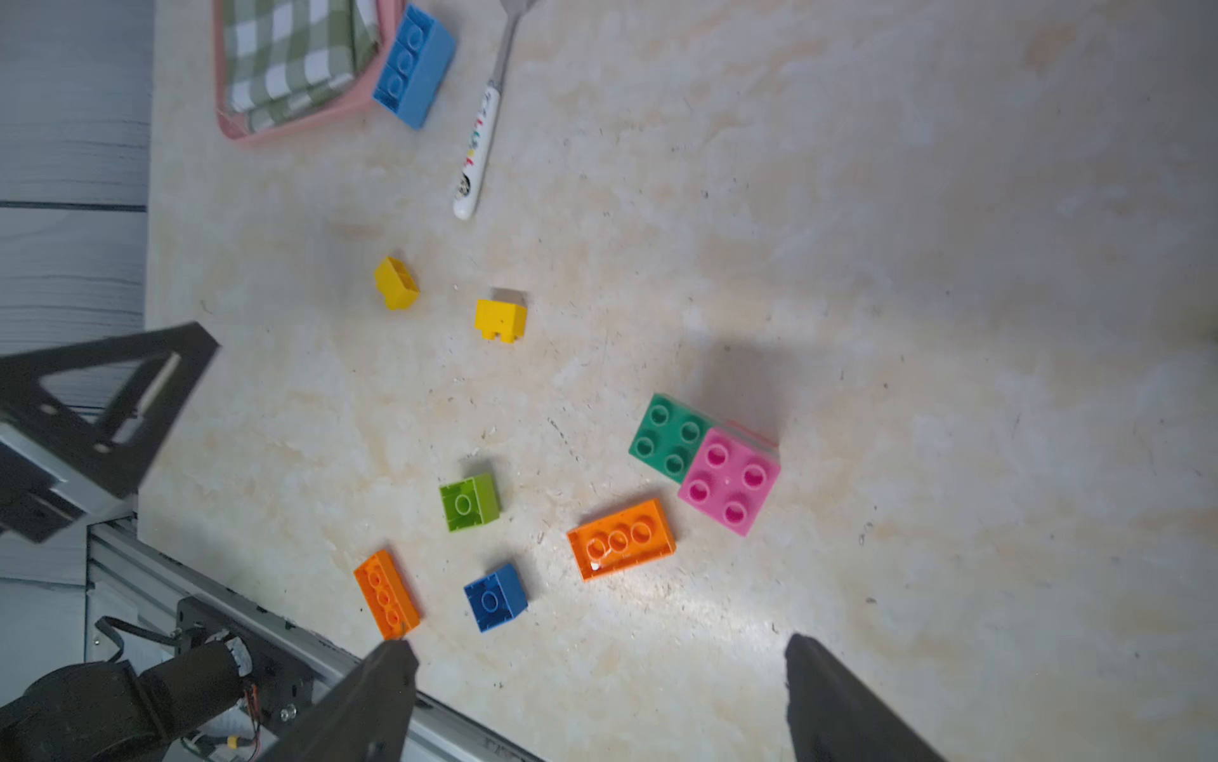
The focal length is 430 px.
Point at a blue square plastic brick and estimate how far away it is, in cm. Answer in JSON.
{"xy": [425, 46], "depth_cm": 27.3}
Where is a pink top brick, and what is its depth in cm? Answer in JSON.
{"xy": [733, 472], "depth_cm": 19.5}
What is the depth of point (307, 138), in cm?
32.6
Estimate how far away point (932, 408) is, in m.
0.191
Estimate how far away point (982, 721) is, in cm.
21.1
